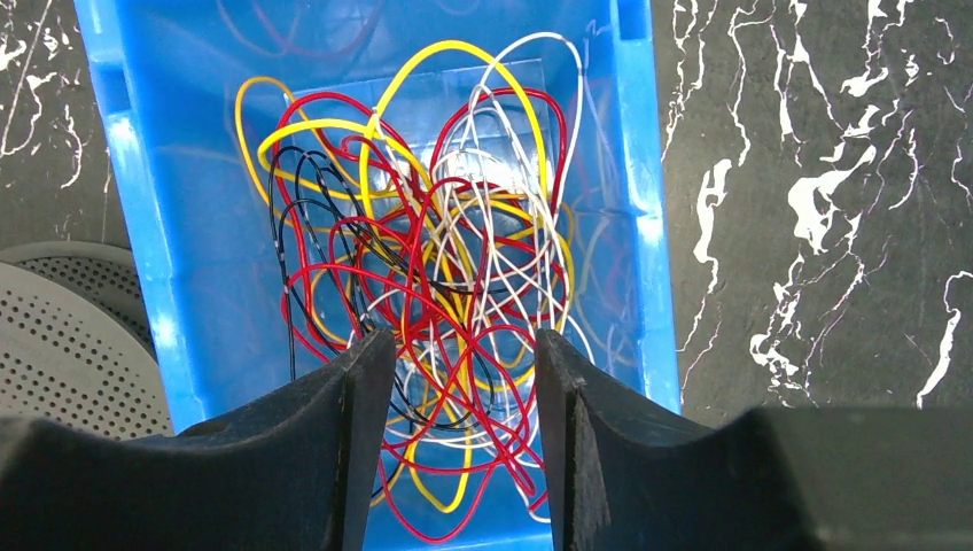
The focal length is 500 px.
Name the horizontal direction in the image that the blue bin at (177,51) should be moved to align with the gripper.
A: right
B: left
A
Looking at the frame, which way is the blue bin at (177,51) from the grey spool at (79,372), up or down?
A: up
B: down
A
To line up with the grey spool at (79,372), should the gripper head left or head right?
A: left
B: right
A
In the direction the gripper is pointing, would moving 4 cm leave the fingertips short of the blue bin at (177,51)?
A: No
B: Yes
B
